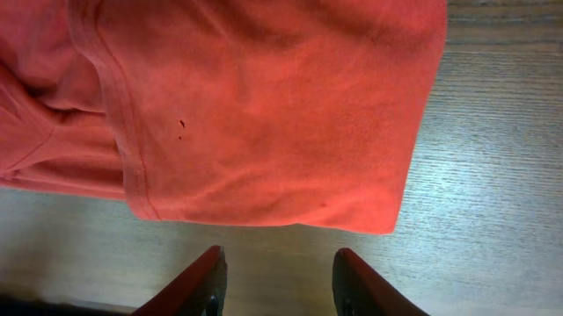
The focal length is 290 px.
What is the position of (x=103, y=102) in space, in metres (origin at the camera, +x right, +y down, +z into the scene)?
(-0.112, -0.035, 0.181)

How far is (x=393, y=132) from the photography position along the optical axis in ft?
0.56

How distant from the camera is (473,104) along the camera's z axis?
175mm

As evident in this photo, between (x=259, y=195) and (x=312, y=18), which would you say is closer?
(x=312, y=18)

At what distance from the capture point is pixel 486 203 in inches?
8.19

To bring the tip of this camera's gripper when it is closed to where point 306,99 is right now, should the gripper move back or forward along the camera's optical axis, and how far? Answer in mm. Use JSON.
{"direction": "forward", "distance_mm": 72}

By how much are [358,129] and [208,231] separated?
0.17 meters

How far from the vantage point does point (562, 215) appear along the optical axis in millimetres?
205

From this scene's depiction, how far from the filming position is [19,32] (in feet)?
0.57

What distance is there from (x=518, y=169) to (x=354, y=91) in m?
0.13

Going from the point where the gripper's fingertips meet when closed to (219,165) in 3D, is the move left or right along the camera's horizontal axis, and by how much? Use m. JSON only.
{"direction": "left", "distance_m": 0.040}

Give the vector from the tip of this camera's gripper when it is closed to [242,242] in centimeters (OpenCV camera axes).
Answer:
(-3.3, 4.4, 16.7)

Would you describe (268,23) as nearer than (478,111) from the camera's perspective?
Yes

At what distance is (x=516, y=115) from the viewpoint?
0.17 metres

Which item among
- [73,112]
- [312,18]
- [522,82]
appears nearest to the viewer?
[312,18]

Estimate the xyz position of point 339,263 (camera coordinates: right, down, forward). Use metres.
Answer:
(0.019, 0.033, 0.088)

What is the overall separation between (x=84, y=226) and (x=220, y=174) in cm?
18.2

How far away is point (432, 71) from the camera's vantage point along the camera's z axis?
15.5cm

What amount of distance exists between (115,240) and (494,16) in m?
0.35

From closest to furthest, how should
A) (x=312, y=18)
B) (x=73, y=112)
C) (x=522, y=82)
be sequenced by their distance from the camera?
(x=312, y=18) → (x=522, y=82) → (x=73, y=112)

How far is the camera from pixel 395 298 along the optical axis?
6.0 centimetres

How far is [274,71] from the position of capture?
0.16 metres

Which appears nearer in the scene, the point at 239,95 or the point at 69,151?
the point at 239,95

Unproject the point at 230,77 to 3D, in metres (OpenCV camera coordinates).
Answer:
(-0.027, -0.045, 0.163)

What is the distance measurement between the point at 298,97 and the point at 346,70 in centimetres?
3.0

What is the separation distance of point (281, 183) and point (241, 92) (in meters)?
0.07

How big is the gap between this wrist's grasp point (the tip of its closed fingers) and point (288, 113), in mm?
100
